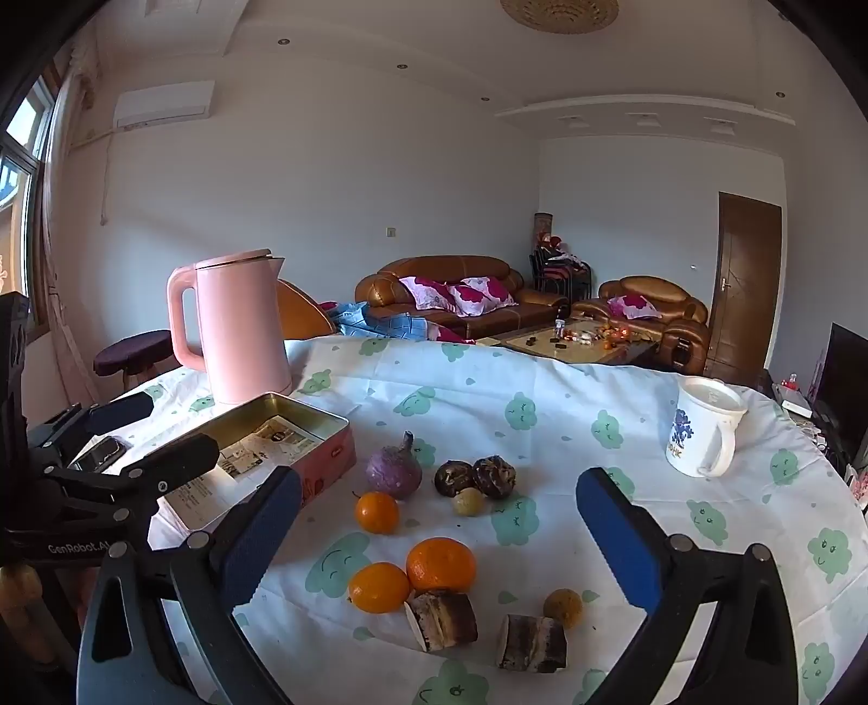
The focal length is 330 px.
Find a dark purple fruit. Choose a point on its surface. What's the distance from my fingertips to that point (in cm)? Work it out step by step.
Where the fingertips would meet: pixel (441, 465), depth ≈ 12.9 cm
Dark purple fruit: pixel (453, 475), depth ≈ 29.5 cm
Forward = object depth − fingertip depth = 29.5 − 12.9 = 16.6 cm
Right of the fingertips ≈ 1.3 cm
Down from the fingertips ≈ 5.7 cm
Total distance = √(forward² + right² + down²) = √(16.6² + 1.3² + 5.7²) = 17.6 cm
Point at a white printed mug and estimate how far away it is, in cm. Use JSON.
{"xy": [700, 446], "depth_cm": 27.8}
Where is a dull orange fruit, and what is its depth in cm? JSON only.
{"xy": [438, 564], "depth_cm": 18.9}
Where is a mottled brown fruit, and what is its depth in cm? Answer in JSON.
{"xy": [492, 473], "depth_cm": 28.5}
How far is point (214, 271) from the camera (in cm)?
36.0
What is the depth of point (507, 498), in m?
0.294
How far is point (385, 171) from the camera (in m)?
2.646
